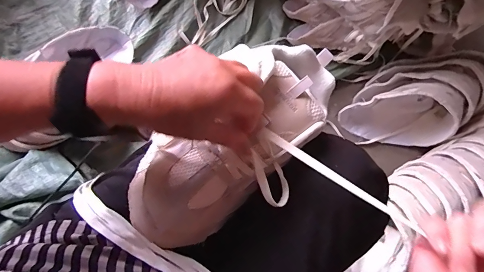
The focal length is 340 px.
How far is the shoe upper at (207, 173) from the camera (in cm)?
35.5
